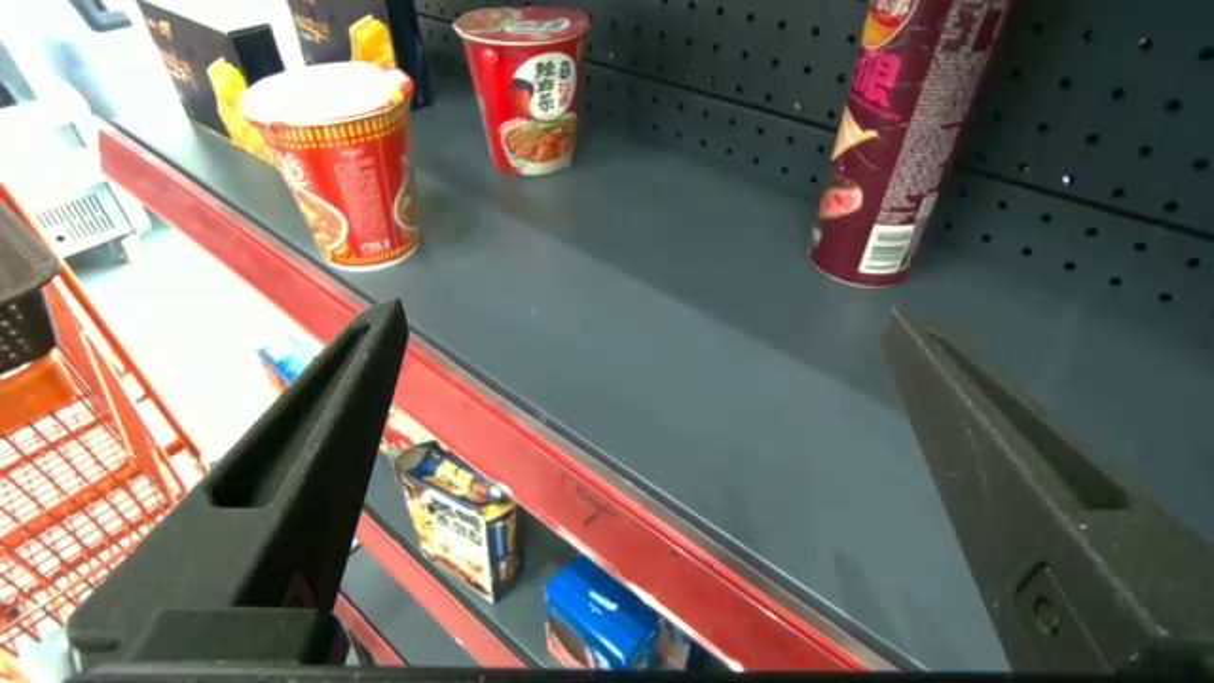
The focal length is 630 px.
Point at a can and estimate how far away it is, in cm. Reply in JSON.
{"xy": [327, 110], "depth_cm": 36.9}
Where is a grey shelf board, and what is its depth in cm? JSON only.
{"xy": [609, 283], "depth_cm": 44.0}
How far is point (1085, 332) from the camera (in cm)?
40.4
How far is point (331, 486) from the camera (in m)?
0.091
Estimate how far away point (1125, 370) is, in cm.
38.1
